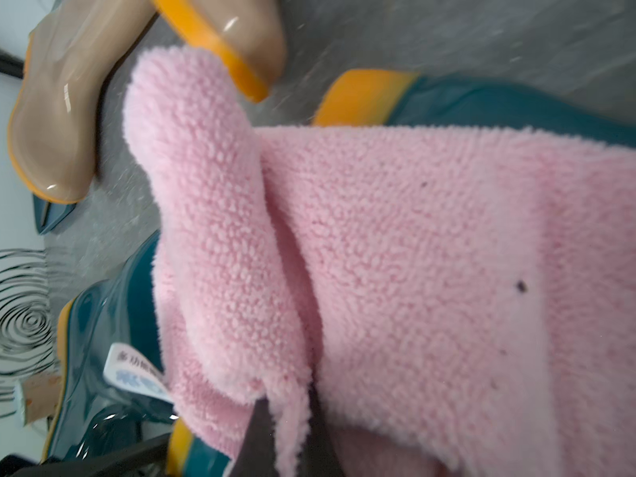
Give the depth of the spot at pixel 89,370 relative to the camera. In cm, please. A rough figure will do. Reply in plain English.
It's about 24 cm away.
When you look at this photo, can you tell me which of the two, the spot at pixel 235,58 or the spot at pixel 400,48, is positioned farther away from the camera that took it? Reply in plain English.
That's the spot at pixel 400,48.
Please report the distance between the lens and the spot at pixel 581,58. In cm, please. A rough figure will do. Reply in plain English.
Roughly 11 cm.
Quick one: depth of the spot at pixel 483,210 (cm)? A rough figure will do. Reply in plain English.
Close to 7 cm.
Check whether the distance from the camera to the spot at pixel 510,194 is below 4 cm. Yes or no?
No
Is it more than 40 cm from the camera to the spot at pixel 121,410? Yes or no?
No
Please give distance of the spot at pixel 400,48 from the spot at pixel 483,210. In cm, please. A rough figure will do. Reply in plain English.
Roughly 11 cm.
